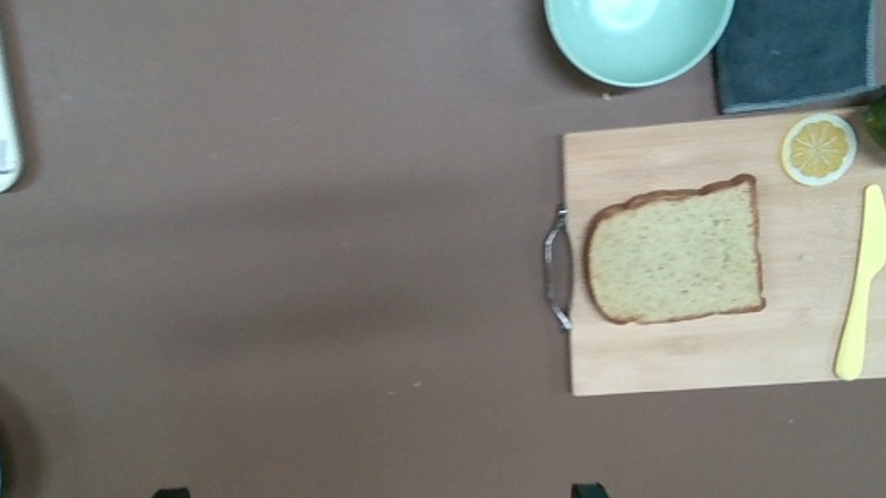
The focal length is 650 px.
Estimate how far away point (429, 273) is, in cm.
57.2
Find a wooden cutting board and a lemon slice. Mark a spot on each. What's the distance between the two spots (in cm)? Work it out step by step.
Wooden cutting board: at (785, 342), depth: about 56.3 cm
Lemon slice: at (818, 146), depth: about 51.7 cm
Gap across the image: about 16.5 cm
Depth gap = 56.3 - 51.7 = 4.6 cm
Straight-line distance = sqrt(gap across the image^2 + depth gap^2) = sqrt(16.5^2 + 4.6^2) = 17.1 cm
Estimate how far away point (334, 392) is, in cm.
60.6
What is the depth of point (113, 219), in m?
0.575
